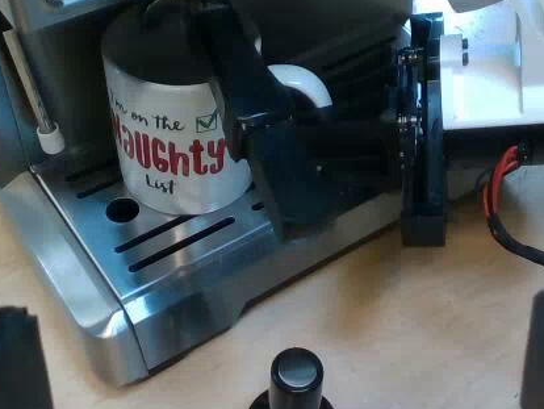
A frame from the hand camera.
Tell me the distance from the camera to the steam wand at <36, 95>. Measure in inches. approx. 16.4 inches
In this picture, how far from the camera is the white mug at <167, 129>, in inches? approx. 15.7 inches
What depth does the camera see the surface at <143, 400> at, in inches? approx. 17.0 inches
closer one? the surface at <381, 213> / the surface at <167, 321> the surface at <167, 321>
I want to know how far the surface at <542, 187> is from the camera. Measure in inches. approx. 21.5 inches
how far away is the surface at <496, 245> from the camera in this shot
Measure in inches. approx. 20.1 inches
